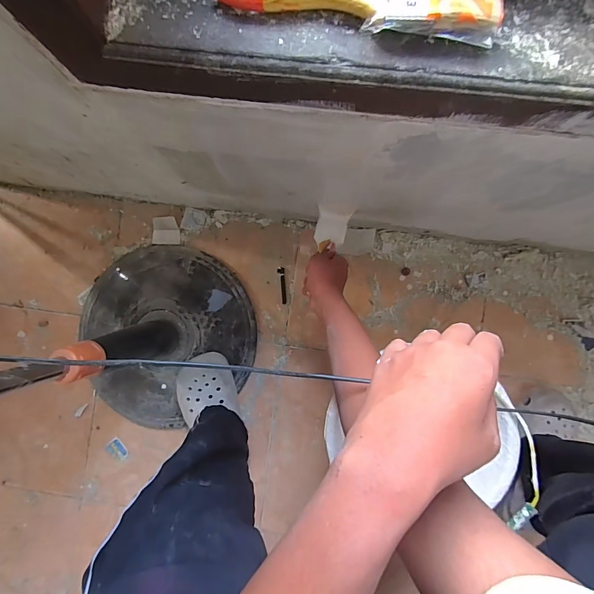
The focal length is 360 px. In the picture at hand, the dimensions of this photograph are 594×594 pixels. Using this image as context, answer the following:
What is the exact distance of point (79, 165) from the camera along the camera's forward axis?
1.864 feet

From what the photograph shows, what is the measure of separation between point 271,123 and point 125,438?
73.1cm

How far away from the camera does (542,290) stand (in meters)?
0.767

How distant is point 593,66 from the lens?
0.853 ft

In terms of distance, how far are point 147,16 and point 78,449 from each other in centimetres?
83.5

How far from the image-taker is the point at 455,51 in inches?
10.24

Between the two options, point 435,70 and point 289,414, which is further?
point 289,414

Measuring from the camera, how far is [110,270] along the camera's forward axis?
0.757m

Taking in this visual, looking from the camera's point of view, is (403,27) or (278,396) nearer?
(403,27)

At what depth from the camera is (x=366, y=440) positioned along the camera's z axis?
23.1 cm

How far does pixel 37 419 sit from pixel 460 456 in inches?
34.22

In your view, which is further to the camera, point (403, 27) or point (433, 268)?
point (433, 268)

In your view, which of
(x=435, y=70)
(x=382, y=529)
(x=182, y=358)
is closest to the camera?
(x=382, y=529)

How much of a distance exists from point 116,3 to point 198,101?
0.088 m

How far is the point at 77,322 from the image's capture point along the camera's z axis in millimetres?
779

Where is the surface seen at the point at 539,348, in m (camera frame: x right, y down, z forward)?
(0.490, 0.104, 0.767)

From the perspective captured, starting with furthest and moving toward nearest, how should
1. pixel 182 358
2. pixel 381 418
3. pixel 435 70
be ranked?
pixel 182 358 > pixel 435 70 > pixel 381 418

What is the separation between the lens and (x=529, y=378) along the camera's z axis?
2.505ft

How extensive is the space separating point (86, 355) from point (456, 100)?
0.463 meters

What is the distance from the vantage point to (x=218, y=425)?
0.581 m

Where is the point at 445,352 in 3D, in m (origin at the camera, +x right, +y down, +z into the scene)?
(0.102, 0.038, 0.256)

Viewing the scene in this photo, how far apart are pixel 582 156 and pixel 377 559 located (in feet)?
1.221

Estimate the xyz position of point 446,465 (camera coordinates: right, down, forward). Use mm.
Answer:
(88, 100, 221)
